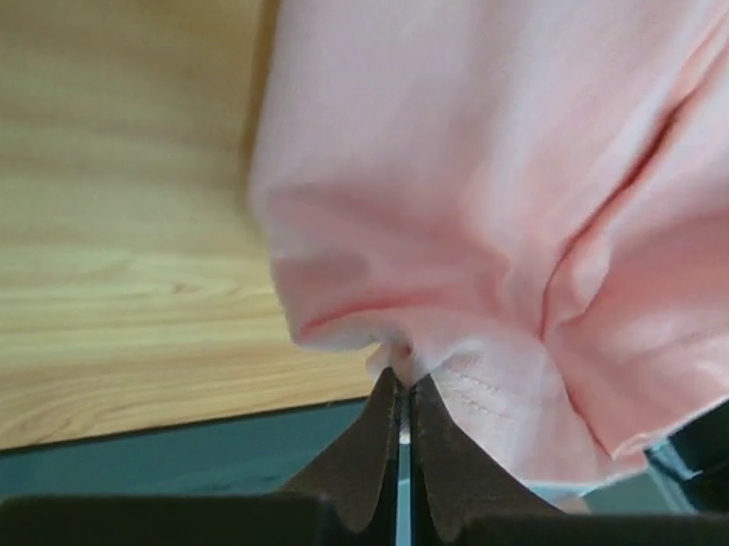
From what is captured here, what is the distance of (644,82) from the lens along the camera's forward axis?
0.16 meters

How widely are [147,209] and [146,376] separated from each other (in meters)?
0.07

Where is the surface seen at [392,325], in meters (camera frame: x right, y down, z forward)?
(0.007, 0.013, 0.147)

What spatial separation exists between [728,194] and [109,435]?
9.29 inches

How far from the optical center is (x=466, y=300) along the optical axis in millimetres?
183

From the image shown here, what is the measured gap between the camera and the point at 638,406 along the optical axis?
0.20 m

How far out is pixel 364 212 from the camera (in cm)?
15.6

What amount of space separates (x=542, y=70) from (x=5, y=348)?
0.484ft

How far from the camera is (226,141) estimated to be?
12.8 cm

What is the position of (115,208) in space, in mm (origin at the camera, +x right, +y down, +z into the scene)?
(-52, -14, 132)

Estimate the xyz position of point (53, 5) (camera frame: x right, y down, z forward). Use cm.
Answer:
(-4.7, -4.1, 9.6)

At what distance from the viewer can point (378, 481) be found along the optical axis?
0.08 metres

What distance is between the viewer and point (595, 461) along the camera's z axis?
0.629 feet

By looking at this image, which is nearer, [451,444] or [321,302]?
[451,444]

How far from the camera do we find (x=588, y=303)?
214mm

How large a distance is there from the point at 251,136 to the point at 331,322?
2.37 inches

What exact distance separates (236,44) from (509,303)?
12.5cm

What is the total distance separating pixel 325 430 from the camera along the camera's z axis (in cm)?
27.4

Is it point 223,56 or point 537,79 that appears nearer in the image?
point 223,56

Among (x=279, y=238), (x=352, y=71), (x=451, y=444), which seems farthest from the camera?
(x=279, y=238)

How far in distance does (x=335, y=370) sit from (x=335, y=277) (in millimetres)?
79

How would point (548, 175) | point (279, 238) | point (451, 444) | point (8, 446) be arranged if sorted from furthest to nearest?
point (8, 446), point (548, 175), point (279, 238), point (451, 444)

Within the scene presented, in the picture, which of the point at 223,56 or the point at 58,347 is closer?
the point at 223,56
